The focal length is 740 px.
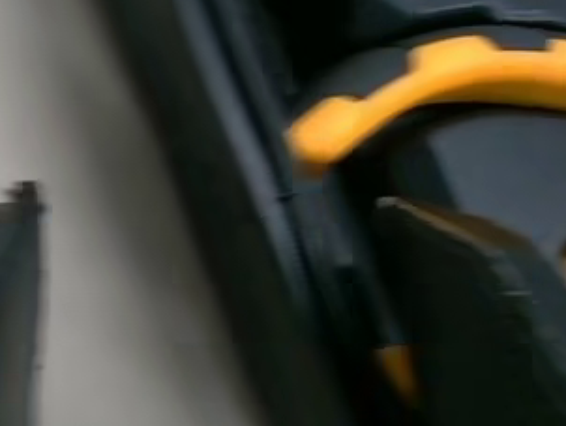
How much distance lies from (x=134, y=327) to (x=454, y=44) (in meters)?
0.064

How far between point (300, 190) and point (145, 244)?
0.023 m

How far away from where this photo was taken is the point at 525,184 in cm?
12.4

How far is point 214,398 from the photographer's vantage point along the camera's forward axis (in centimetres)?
10.5

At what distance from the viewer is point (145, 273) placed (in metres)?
0.103

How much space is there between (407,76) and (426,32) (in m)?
0.012

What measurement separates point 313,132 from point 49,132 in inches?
1.46

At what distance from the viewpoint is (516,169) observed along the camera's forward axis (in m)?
0.124

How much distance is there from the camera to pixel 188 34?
99mm

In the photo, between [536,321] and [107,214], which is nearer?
[536,321]

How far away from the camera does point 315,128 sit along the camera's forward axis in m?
0.102

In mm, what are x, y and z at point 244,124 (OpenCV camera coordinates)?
(-5, -12, 99)

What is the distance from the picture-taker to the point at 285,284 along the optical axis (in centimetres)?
9.9

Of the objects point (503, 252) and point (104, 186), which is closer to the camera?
point (503, 252)

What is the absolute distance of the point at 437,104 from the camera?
11.8cm

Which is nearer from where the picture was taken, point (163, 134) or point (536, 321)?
point (536, 321)

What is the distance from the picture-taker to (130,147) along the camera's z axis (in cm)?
10.6

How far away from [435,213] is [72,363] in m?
0.050

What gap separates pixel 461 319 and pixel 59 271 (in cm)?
5.2

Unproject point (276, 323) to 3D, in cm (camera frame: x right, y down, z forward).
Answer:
(-0.1, 1.5, 10.5)

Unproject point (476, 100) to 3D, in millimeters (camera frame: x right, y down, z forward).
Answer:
(30, -18, 122)
